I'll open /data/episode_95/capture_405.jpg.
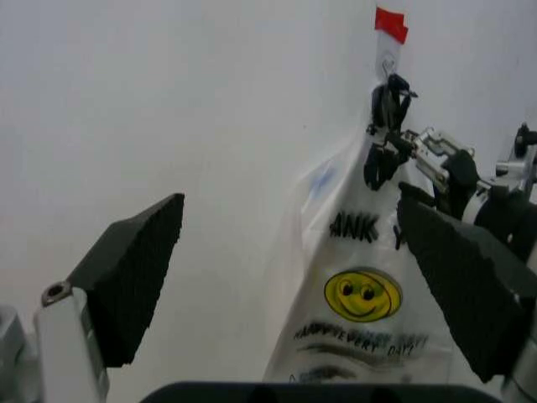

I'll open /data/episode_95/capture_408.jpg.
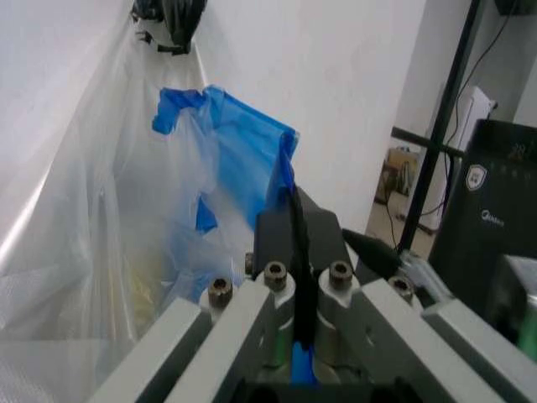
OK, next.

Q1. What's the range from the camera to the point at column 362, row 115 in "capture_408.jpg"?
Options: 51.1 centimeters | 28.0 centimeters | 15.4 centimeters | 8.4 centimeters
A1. 51.1 centimeters

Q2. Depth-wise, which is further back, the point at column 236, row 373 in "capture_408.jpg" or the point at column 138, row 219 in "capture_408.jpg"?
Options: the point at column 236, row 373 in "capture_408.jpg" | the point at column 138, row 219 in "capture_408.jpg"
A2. the point at column 138, row 219 in "capture_408.jpg"

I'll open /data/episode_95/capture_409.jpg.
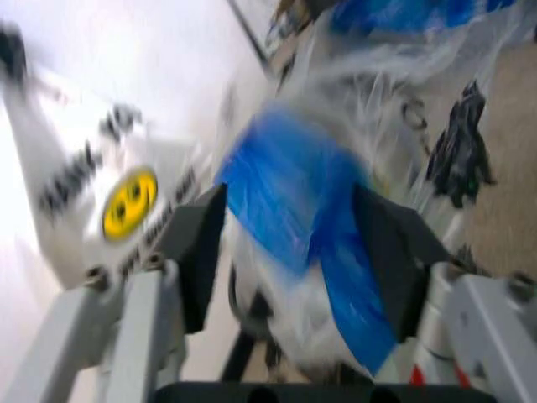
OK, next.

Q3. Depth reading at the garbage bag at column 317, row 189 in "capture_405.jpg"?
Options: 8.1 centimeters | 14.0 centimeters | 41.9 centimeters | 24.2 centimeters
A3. 41.9 centimeters

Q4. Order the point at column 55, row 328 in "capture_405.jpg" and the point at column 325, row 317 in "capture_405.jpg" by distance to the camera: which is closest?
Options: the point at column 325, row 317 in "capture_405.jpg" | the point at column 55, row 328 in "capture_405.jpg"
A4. the point at column 55, row 328 in "capture_405.jpg"

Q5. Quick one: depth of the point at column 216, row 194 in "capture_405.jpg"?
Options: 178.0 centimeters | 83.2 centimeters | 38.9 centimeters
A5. 38.9 centimeters

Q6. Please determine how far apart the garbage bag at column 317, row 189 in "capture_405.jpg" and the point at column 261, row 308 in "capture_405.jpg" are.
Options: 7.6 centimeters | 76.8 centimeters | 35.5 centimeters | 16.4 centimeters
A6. 16.4 centimeters

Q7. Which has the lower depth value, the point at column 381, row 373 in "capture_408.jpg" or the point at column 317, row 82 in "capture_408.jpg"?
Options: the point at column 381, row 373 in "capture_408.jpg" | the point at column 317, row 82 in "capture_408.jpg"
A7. the point at column 381, row 373 in "capture_408.jpg"

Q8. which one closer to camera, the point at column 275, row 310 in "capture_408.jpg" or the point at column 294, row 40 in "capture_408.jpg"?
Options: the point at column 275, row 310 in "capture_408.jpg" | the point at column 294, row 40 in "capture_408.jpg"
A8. the point at column 275, row 310 in "capture_408.jpg"

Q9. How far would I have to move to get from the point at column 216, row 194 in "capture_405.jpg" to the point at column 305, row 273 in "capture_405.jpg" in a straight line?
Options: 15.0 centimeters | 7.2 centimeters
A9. 15.0 centimeters

